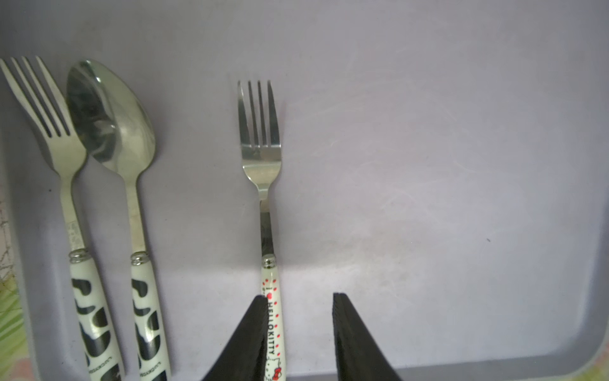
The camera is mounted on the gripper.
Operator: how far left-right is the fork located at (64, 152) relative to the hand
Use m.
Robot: left: 0.131
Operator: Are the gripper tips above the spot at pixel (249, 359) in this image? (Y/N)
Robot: Y
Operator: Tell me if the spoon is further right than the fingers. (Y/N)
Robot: N
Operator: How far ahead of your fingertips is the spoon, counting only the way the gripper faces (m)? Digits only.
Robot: 0.045
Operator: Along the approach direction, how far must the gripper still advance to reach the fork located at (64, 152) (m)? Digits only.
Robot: 0.051
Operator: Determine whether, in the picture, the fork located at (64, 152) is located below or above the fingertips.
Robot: above
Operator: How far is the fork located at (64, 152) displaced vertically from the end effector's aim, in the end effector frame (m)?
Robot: up: 0.050
